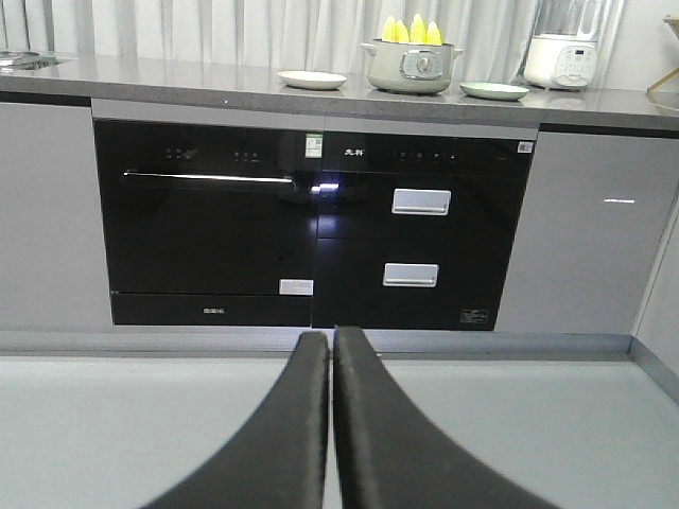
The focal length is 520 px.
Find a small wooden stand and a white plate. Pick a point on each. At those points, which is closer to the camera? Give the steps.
Small wooden stand: pixel (671, 20), depth ~ 186.2 cm
White plate: pixel (503, 92), depth ~ 146.1 cm
Depths: 146.1 < 186.2
Closer: white plate
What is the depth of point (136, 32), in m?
1.86
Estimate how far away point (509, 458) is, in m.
1.33
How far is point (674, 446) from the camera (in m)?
1.39
